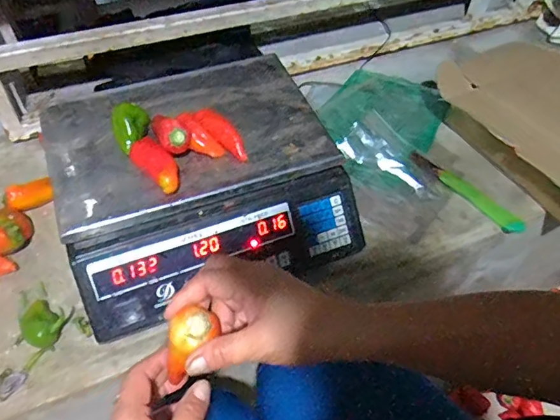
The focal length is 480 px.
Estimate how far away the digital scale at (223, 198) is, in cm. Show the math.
Edge pixels: (61, 242), (340, 153)
Physical size ≈ 38.0 cm
Apparent size = √((340 - 61)² + (242 - 153)²) = 293 px
Distance = focal length × physical size / apparent size = 480 × 38.0 / 293 = 62.3 cm
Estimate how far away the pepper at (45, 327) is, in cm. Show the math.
Edge pixels: (54, 311), (27, 343)
Physical size ≈ 4.7 cm
Apparent size = √((54 - 27)² + (343 - 311)²) = 42 px
Distance = focal length × physical size / apparent size = 480 × 4.7 / 42 = 53.7 cm
